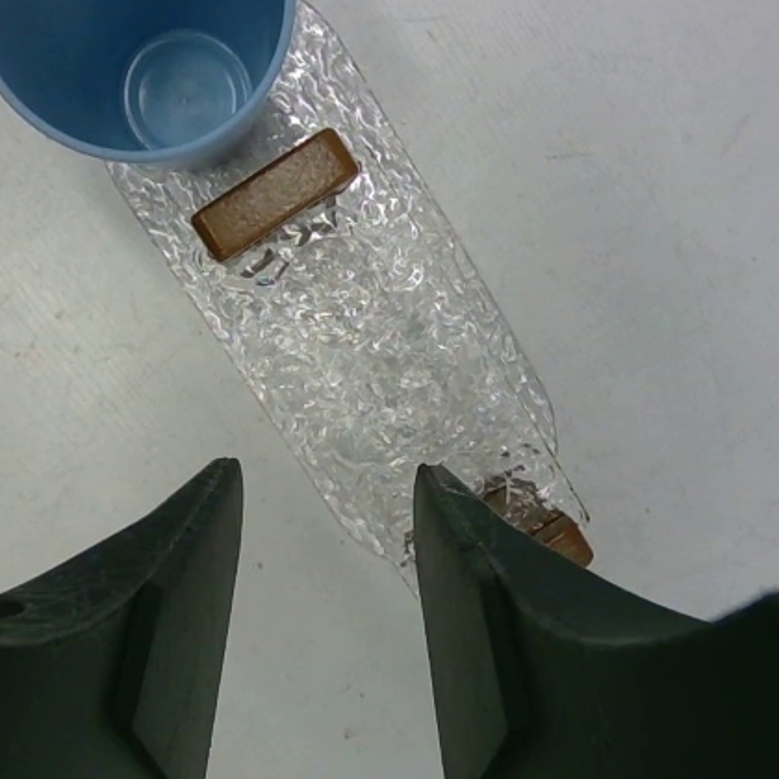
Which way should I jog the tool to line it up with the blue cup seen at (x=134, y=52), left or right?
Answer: left
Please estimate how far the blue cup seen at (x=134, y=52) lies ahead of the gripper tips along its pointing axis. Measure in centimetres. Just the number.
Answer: 22.6
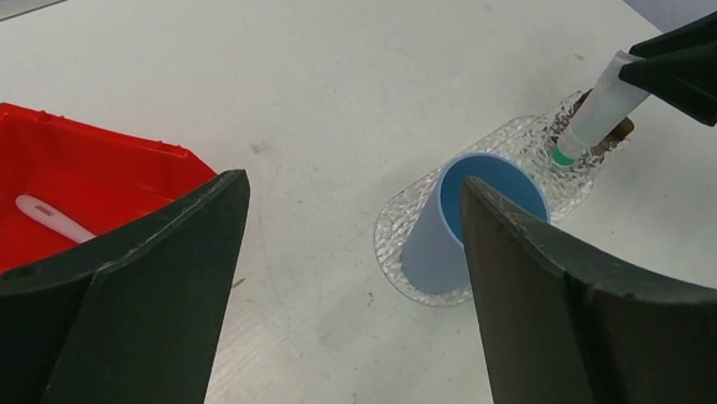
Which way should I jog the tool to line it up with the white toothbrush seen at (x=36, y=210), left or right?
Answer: left
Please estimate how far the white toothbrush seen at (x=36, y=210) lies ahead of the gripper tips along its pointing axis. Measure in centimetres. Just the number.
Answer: 10.5
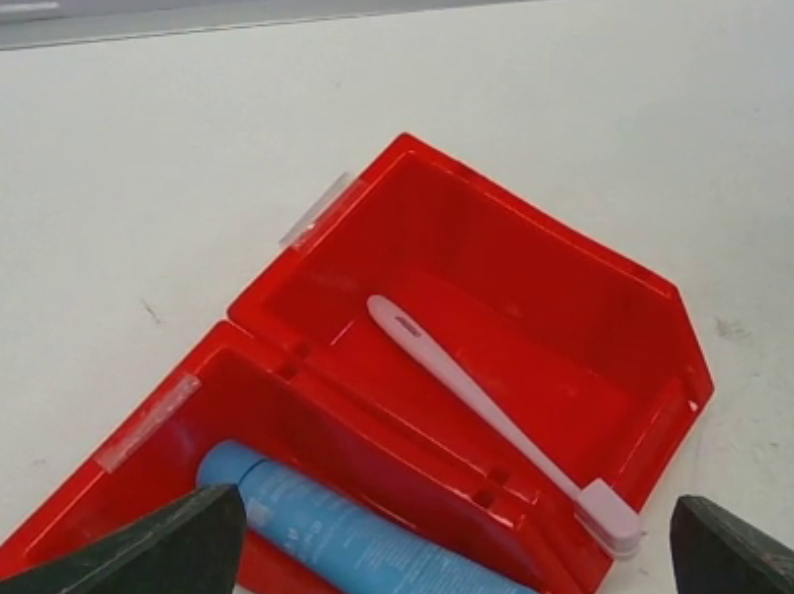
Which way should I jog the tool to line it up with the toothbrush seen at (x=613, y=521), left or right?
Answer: right
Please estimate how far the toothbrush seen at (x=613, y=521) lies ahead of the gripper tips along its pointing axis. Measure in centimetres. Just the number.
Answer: 7.5
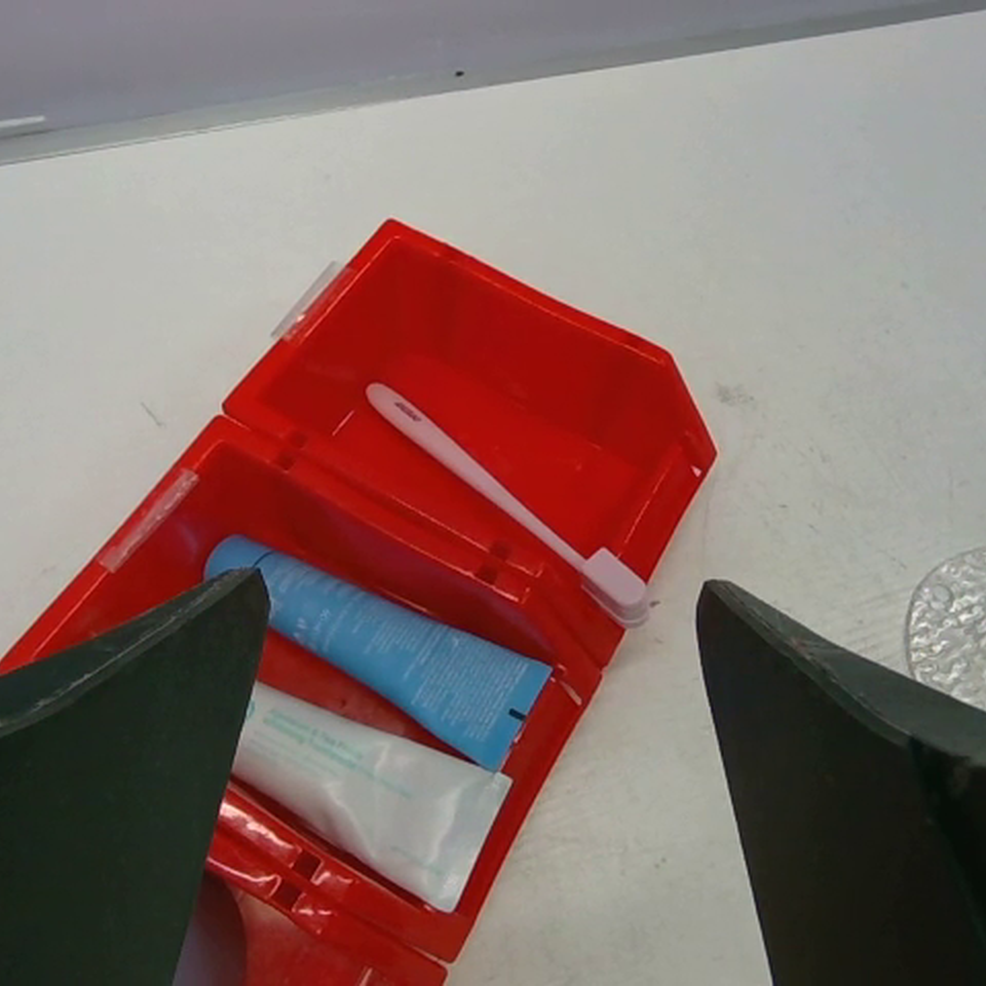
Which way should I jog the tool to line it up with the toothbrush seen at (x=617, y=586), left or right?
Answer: right
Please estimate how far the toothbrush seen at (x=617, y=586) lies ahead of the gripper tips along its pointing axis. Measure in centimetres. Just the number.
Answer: 8.4
